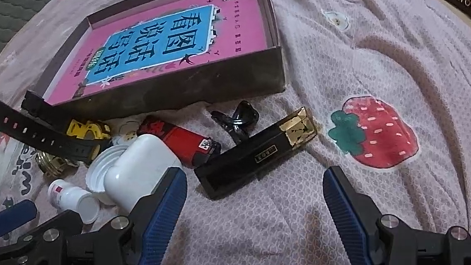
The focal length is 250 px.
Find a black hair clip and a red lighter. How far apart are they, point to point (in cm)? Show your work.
Black hair clip: at (238, 120), depth ~ 18.7 cm
Red lighter: at (180, 138), depth ~ 18.8 cm
Difference in the image plane ~ 4.8 cm
Depth difference = 18.8 - 18.7 = 0.1 cm
Distance = sqrt(difference in the image plane**2 + depth difference**2) = sqrt(4.8**2 + 0.1**2) = 4.8 cm
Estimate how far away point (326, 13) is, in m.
0.275
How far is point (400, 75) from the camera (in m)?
0.198
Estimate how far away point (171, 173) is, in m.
0.110
